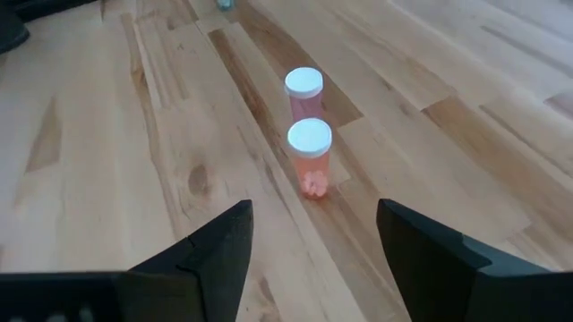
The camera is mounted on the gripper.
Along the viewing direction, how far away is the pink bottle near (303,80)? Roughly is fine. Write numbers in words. Twenty centimetres.
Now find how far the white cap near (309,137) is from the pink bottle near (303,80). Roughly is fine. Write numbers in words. Five centimetres.
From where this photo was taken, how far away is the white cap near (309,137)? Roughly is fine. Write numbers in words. Seventeen centimetres.
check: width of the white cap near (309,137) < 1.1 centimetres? Nope.
